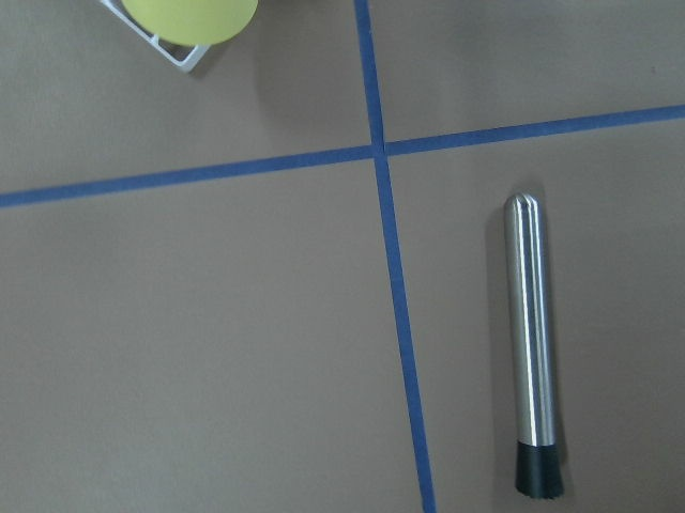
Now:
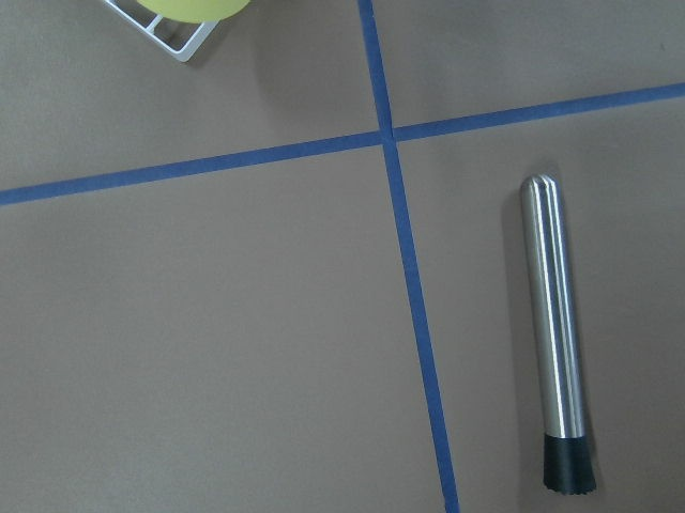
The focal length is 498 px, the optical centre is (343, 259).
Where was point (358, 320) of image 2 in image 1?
[344, 325]
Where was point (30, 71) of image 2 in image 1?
[40, 77]
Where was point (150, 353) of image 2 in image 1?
[148, 348]
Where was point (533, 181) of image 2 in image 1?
[516, 200]
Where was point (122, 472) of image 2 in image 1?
[119, 458]
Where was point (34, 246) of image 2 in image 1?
[42, 244]
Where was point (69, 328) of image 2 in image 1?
[72, 322]
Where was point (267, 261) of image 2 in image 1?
[260, 266]
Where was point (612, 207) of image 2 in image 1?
[594, 226]
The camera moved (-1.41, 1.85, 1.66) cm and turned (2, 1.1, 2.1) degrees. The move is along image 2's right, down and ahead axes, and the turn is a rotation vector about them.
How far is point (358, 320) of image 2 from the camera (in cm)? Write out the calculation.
Same point in image 1: (344, 325)
Lens distortion: small
With the camera's turn undone = (344, 325) rotated by (-2, -1.1, -2.1) degrees = (337, 343)
Shift in y = 343 − 320 = 23 px
Pixels from centre = 343 − 259 = 84 px
Depth = (focal length × move down − pixels from centre × move ahead) ÷ shift = (498 × 1.85 − 84 × 1.66) ÷ 23 = (921.3 − 139.44) ÷ 23 = 781.86 ÷ 23 = 34.0 cm
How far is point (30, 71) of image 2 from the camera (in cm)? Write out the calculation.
Same point in image 1: (40, 77)
Lens distortion: small
With the camera's turn undone = (40, 77) rotated by (-2, -1.1, -2.1) degrees = (24, 106)
Shift in y = 106 − 71 = 35 px
Pixels from centre = 106 − 259 = -153 px
Depth = (focal length × move down − pixels from centre × move ahead) ÷ shift = (498 × 1.85 − (-153) × 1.66) ÷ 35 = (921.3 − (-253.98)) ÷ 35 = 1175.28 ÷ 35 = 33.6 cm
